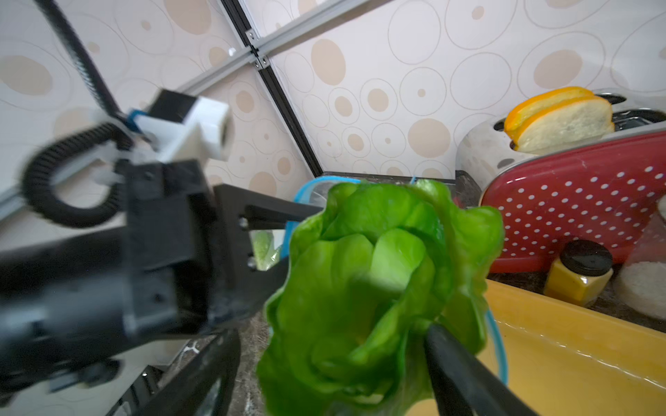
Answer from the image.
**How much higher or lower than the tool line is the yellow tray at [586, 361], as seen by the wrist camera?**
20.9 cm down

**Figure out whether the yellow tray lies left or right of the hand.**
right

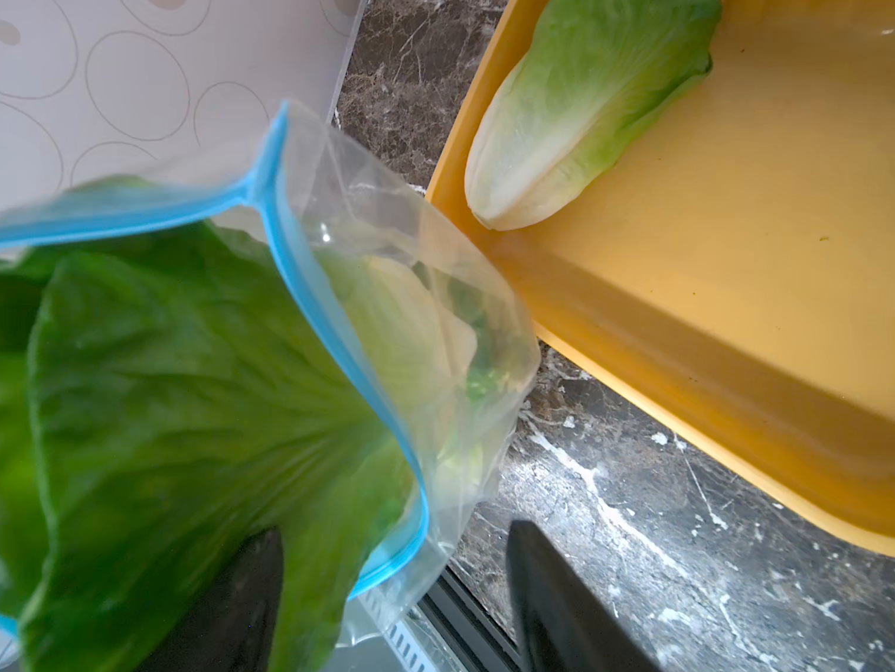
**Figure out whether the yellow tray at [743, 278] lies left or right of the hand.**
right

